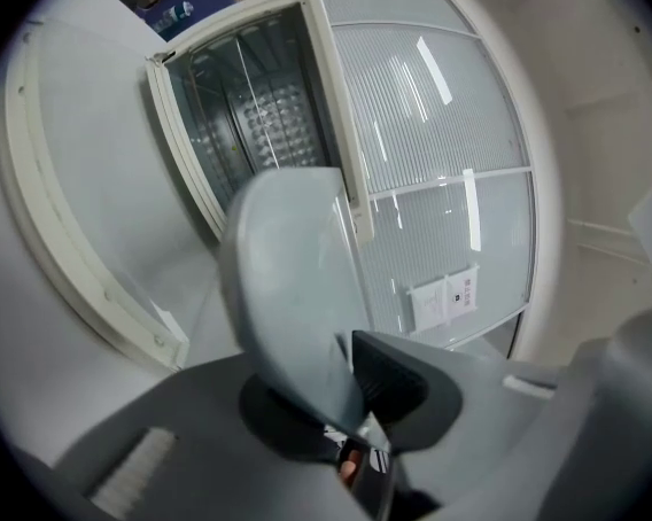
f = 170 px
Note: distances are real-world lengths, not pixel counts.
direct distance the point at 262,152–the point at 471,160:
40 inches
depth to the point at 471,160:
26 inches
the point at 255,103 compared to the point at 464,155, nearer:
the point at 255,103
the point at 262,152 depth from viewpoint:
15 inches
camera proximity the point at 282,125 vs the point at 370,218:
the point at 370,218
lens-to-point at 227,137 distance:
13 inches
